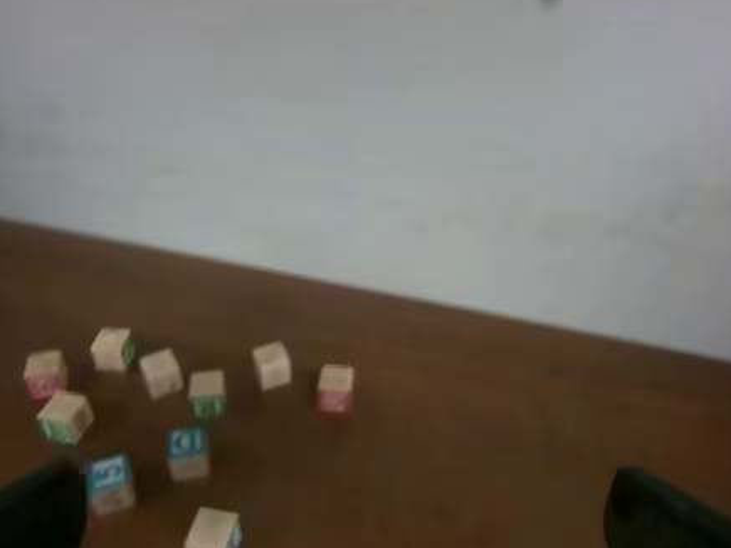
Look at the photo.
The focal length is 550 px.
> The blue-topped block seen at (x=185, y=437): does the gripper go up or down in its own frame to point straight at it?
down
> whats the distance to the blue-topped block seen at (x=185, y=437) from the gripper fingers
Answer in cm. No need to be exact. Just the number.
39
